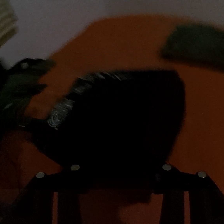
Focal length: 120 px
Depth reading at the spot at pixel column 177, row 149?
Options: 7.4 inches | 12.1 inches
7.4 inches
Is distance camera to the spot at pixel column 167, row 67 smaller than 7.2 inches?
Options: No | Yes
No
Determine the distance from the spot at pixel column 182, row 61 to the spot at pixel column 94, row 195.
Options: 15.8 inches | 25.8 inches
15.8 inches
